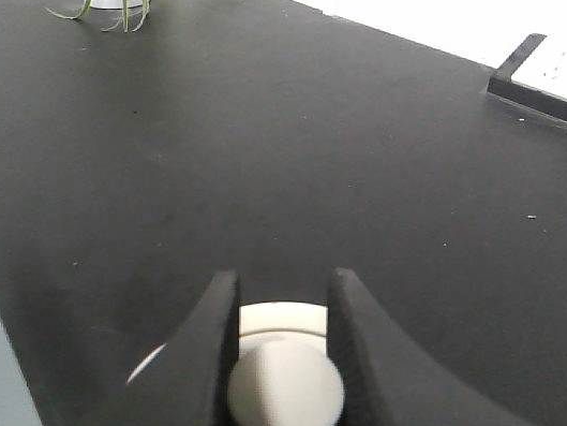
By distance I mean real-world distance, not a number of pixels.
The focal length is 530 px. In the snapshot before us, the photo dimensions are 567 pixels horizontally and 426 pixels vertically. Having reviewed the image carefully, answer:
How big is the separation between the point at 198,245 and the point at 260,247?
0.056 metres

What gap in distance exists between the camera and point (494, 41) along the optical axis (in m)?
0.806

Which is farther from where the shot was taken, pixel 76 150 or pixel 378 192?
pixel 76 150

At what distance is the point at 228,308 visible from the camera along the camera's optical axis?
4.12 inches

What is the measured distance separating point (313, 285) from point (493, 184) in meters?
0.247

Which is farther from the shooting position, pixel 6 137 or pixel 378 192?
pixel 6 137

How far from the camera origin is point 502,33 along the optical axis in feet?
2.597

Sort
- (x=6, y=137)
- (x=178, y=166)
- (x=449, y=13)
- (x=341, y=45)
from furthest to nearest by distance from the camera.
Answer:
(x=341, y=45) → (x=449, y=13) → (x=6, y=137) → (x=178, y=166)

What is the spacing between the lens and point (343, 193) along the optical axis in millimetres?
544

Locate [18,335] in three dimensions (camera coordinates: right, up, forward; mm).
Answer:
(-193, -89, 395)

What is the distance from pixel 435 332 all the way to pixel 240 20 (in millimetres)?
809

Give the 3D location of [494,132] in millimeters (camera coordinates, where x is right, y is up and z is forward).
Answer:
(258, 99, 649)

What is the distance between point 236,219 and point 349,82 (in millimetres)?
367

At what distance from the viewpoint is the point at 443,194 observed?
0.542m

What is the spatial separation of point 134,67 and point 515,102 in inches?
22.26

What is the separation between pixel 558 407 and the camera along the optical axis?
0.350 meters

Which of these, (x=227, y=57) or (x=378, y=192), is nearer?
(x=378, y=192)

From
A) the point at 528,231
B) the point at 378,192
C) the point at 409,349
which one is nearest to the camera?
the point at 409,349

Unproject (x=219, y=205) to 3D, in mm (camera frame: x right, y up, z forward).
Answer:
(-64, 8, 526)

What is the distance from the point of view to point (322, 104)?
0.719m

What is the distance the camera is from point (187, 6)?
3.635 feet

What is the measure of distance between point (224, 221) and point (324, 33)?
23.16 inches

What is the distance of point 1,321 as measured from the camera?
407 mm
